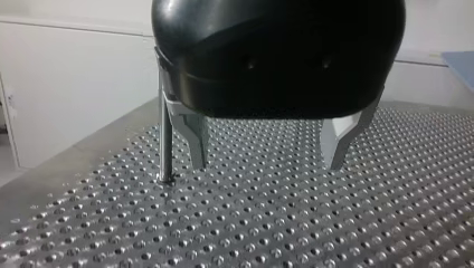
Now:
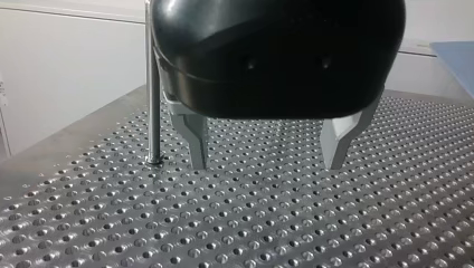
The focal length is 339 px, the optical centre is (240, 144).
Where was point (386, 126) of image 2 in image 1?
[403, 140]
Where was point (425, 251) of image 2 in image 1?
out of view
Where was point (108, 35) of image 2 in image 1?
[118, 48]
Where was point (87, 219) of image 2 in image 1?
[98, 243]
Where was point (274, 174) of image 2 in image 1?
[290, 193]
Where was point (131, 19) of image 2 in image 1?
[139, 32]
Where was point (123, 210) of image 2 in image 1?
[135, 233]
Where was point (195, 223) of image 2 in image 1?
[210, 248]
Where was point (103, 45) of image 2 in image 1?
[112, 58]
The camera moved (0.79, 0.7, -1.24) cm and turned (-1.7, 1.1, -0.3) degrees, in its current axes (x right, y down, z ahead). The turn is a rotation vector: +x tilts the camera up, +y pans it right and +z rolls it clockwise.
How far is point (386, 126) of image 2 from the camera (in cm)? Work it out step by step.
Same point in image 1: (403, 140)
Lens distortion: small
Corrected for the turn = (403, 140) rotated by (1.7, -1.1, 0.3) degrees = (395, 131)
Disparity in x = 395 - 386 = 9 px, too small to triangulate
Depth ≈ 52.4 cm
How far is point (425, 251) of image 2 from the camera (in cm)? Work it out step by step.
Same point in image 1: out of view, so can't triangulate
Depth ≈ 26.8 cm
